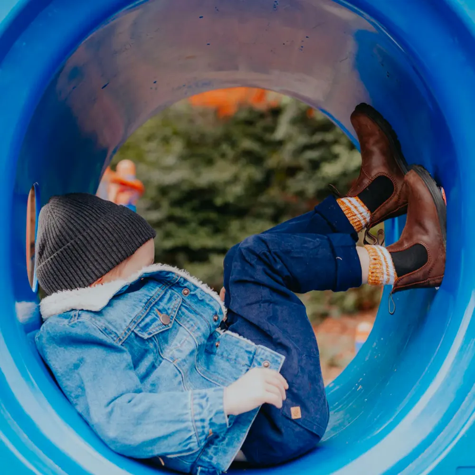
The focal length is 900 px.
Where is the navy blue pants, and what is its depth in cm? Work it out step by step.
Location: (287, 318)
Endpoints: (277, 462), (298, 217)
Apparent size = √((298 − 277)² + (462 − 217)²) = 246 px
Actual size ≈ 37.3 cm
Depth = focal length × actual size ÷ apparent size = 900 × 37.3 ÷ 246 = 136.5 cm
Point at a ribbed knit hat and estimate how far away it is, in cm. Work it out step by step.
Location: (84, 240)
Endpoints: (36, 262), (138, 215)
Apparent size = √((138 − 36)² + (262 − 215)²) = 112 px
Actual size ≈ 16.8 cm
Depth = focal length × actual size ÷ apparent size = 900 × 16.8 ÷ 112 = 135.0 cm
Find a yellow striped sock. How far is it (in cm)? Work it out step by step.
Location: (380, 266)
Endpoints: (375, 245), (384, 285)
Apparent size = √((384 − 375)² + (285 − 245)²) = 41 px
Actual size ≈ 6.2 cm
Depth = focal length × actual size ÷ apparent size = 900 × 6.2 ÷ 41 = 136.1 cm
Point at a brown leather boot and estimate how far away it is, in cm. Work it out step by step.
Location: (421, 234)
Endpoints: (417, 287), (425, 170)
Apparent size = √((425 − 417)² + (287 − 170)²) = 117 px
Actual size ≈ 18.2 cm
Depth = focal length × actual size ÷ apparent size = 900 × 18.2 ÷ 117 = 140.0 cm
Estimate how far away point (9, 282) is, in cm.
121.5
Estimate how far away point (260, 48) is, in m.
1.64
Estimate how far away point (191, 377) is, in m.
1.31
